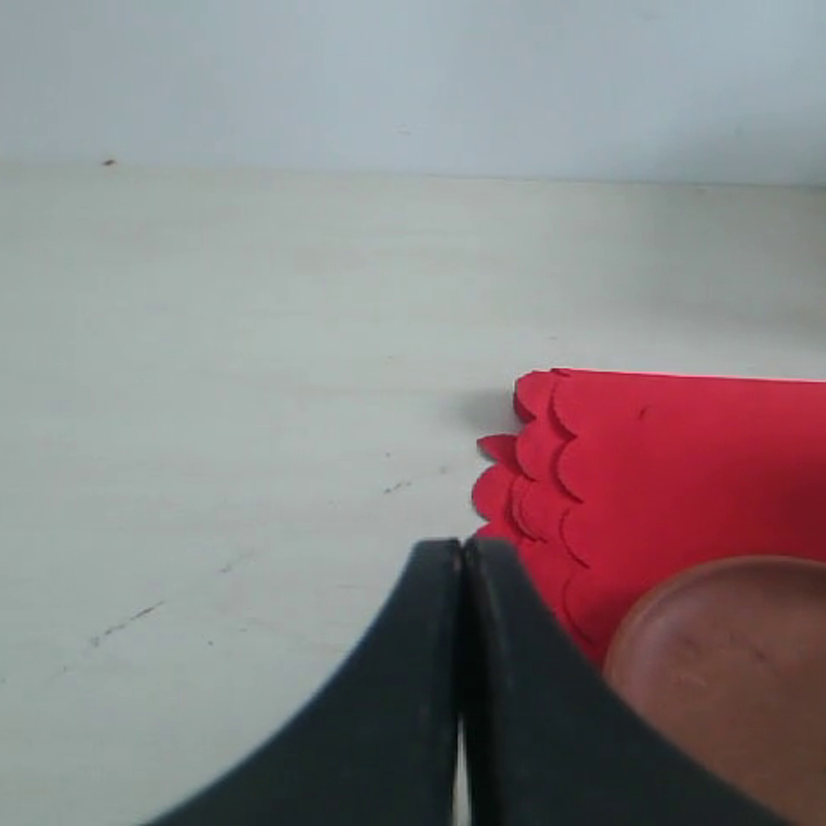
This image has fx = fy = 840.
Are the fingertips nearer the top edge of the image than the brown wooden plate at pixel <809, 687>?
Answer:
Yes.
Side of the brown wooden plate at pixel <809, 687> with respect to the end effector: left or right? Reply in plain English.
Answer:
Aligning the TCP with the brown wooden plate at pixel <809, 687> requires a shift to the right.
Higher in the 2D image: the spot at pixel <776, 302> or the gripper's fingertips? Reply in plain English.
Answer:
The spot at pixel <776, 302> is higher in the 2D image.
